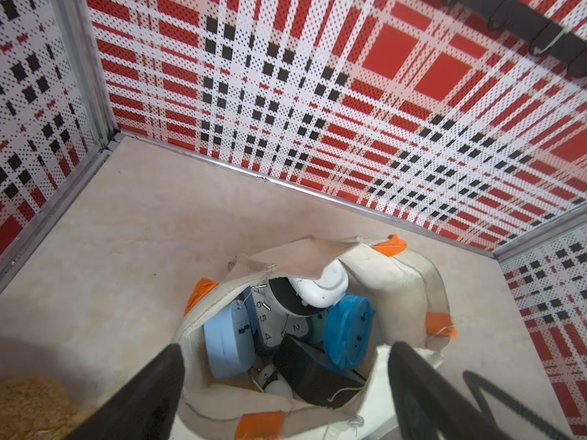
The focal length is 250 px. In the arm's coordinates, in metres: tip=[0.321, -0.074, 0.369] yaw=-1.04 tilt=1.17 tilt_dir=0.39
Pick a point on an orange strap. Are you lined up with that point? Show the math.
Orange strap: at (204, 286)
Where the gripper would land if lowered straight down: (217, 403)
Offset right in the picture ≈ -0.035 m
Offset up in the picture ≈ 0.088 m
Picture right, in the arm's axes = (cos(yaw), sin(yaw)) = (cos(-1.04), sin(-1.04)) = (0.506, -0.862)
Picture up, in the arm's axes = (-sin(yaw), cos(yaw)) = (0.862, 0.506)
Move = offset right × picture right + offset up × picture up = -0.035 × (0.506, -0.862) + 0.088 × (0.862, 0.506) = (0.058, 0.075) m
Target = tip + move = (0.321, -0.074) + (0.058, 0.075) = (0.379, 0.001) m
Length of the move = √(0.058² + 0.075²) = 0.095 m
Lined up (within 0.02 m)? 0.095 ≥ 0.02, so no
